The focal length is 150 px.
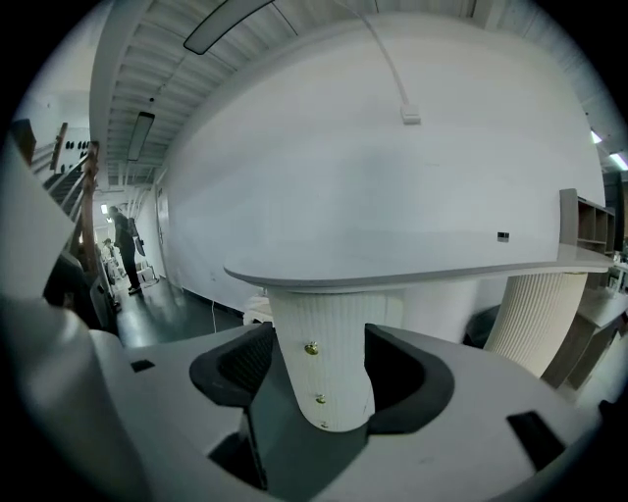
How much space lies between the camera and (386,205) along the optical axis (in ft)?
2.10

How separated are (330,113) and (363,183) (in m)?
0.47

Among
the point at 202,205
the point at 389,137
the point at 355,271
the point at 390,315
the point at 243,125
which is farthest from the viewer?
the point at 202,205

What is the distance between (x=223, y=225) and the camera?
3.696 feet

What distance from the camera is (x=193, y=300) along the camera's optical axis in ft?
5.20

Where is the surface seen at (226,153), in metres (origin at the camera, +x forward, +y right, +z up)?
(1.004, -0.750, 0.821)

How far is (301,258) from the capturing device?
0.875 feet

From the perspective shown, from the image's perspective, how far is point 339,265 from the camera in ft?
0.68

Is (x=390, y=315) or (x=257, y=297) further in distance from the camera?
(x=257, y=297)

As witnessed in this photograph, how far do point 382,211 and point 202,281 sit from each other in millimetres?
1910

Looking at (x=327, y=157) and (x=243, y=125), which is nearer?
(x=327, y=157)

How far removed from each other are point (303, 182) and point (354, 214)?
0.34m

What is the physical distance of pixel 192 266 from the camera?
1524mm

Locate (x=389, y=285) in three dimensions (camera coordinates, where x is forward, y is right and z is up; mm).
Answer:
(147, 80, -38)

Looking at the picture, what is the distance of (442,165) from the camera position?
19.61 inches

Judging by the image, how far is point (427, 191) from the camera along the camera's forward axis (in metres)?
0.55

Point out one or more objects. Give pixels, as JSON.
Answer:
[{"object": "ribbed pedestal", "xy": [334, 324]}]

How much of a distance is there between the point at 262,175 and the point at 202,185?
84.5 centimetres
